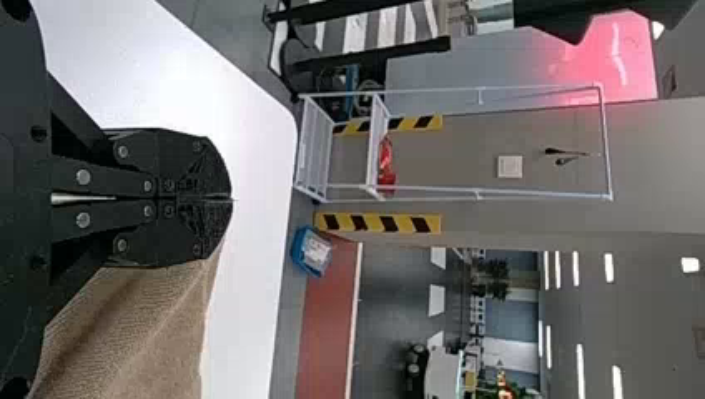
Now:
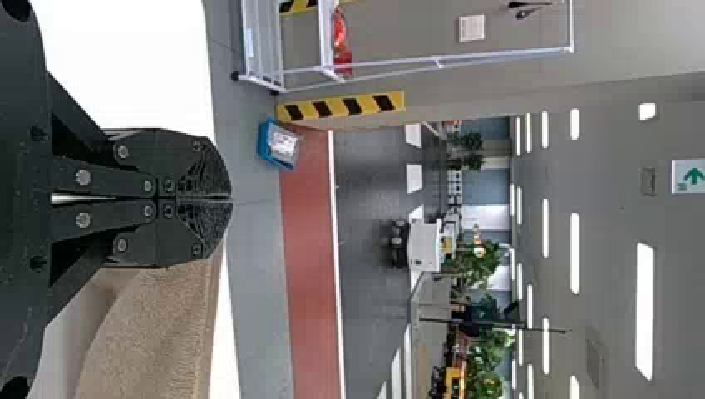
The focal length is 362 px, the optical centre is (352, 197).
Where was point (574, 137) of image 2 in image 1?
[609, 280]
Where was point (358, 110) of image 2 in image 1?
[394, 228]
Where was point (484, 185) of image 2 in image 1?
[509, 317]
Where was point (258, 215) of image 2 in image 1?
[279, 320]
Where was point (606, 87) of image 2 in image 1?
[647, 237]
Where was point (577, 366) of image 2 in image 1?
out of view
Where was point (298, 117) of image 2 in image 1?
[334, 227]
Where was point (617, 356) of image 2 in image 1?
out of view
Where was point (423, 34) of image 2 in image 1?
[463, 167]
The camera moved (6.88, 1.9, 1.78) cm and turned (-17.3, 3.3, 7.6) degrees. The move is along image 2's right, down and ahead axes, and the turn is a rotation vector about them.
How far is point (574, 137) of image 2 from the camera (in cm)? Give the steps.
Match in image 1: (609, 280)
Lens distortion: small
Without the rotation = (609, 280) rotated by (17.3, -3.3, -7.6) degrees = (578, 137)
Disparity in x = 578 - 574 = 4 px, too small to triangulate
Depth by eye ~ 548.4 cm
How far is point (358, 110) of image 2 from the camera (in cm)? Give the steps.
Match in image 1: (394, 228)
Lens distortion: small
Without the rotation = (394, 228) rotated by (17.3, -3.3, -7.6) degrees = (370, 113)
Disparity in x = 370 - 358 = 12 px
Pixels from centre = 370 - 352 = 18 px
Depth = (focal length * move right - pixels from centre * move ahead) / disparity = (362 * 6.88 - 18 * 1.78) / 12 = (2490.56 - 32.04) / 12 = 2458.52 / 12 = 204.9 cm
